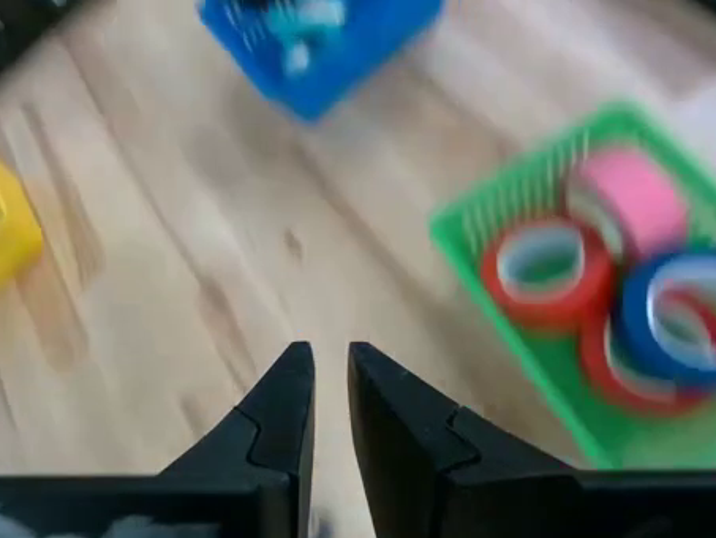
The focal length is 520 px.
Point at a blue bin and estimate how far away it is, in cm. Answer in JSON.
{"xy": [386, 22], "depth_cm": 34.1}
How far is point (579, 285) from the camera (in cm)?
24.3
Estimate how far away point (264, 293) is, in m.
0.356
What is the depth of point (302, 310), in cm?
34.2
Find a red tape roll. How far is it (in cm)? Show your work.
Pixel: (552, 306)
Opposite edges: (524, 223), (576, 328)
Size in the image = √((576 - 524)² + (328 - 223)²) = 117 px
True size ≈ 6.0 cm
Depth = focal length · true size / size in the image = 520 · 6.0 / 117 = 26.7 cm
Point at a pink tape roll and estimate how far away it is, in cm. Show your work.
Pixel: (621, 195)
Opposite edges: (585, 160), (672, 248)
Size in the image = √((672 - 585)² + (248 - 160)²) = 124 px
True size ≈ 5.6 cm
Depth = focal length · true size / size in the image = 520 · 5.6 / 124 = 23.5 cm
